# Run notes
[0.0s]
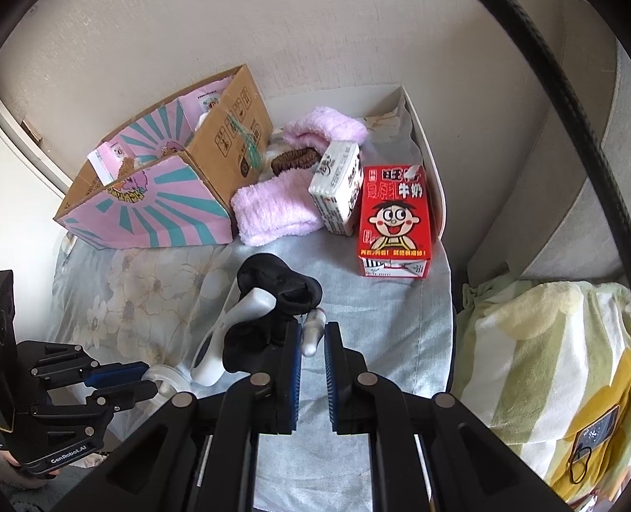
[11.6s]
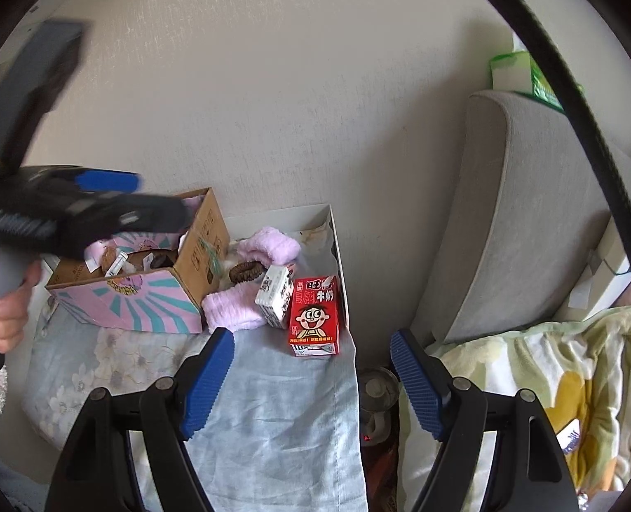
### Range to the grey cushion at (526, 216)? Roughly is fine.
About 9 inches from the camera.

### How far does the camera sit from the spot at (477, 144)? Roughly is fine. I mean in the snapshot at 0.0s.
Roughly 10 inches.

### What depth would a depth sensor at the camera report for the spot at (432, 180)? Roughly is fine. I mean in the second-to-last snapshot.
I'd say 7 inches.

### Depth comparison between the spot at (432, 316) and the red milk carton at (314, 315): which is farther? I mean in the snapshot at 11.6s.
The spot at (432, 316) is the more distant one.

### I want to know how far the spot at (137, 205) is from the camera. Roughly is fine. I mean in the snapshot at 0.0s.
Close to 8 inches.

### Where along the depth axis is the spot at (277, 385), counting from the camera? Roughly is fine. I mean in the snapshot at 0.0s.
About 3 inches from the camera.

